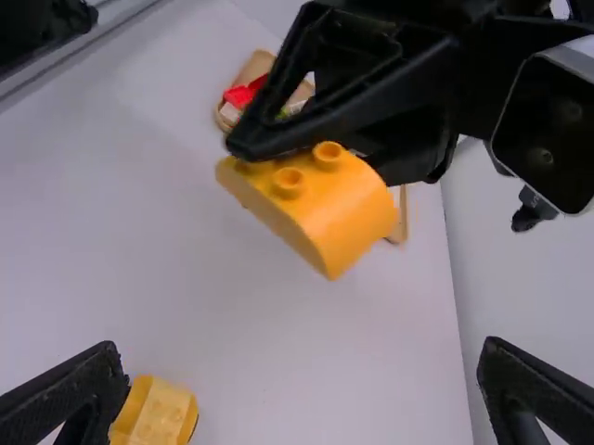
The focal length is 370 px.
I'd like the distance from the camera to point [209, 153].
0.471 m
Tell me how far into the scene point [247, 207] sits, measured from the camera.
0.135 m
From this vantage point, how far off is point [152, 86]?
0.475 m
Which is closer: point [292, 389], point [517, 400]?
point [517, 400]
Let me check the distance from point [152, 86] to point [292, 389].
0.410 m
